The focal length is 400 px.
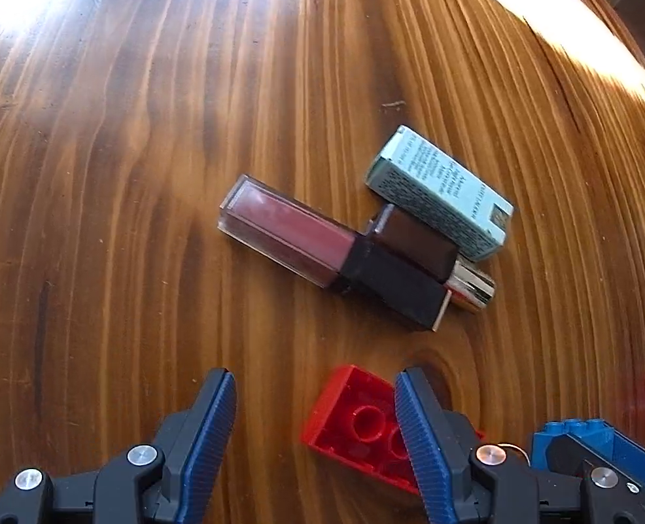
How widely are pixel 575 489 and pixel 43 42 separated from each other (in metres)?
0.28

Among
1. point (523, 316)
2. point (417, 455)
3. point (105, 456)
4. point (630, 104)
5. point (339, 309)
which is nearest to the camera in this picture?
point (417, 455)

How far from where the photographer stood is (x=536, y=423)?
0.17m

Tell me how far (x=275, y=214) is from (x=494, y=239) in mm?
92

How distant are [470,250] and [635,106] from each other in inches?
13.26

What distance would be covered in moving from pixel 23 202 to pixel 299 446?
0.497 feet

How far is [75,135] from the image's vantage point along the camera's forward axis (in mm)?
148

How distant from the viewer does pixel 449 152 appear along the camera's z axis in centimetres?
19.8

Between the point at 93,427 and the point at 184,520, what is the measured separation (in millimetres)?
82

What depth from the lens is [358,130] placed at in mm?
186

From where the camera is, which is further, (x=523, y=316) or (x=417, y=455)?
(x=523, y=316)

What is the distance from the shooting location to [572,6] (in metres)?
0.34

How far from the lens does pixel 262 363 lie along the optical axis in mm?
144

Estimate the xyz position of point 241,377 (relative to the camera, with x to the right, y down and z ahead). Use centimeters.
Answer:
(-3.0, 4.2, 14.1)

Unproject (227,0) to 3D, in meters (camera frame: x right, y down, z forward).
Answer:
(-0.053, -0.151, 0.191)

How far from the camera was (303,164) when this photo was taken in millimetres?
172

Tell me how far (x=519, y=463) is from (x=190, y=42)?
0.22 metres

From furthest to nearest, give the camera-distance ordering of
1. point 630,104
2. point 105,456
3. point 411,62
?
point 630,104, point 411,62, point 105,456

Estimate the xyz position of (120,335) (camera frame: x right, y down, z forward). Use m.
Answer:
(-0.074, 0.027, 0.133)

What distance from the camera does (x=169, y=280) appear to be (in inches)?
5.64

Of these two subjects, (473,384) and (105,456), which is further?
(473,384)

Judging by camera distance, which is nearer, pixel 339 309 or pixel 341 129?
pixel 339 309

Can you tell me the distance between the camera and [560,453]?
0.452 feet
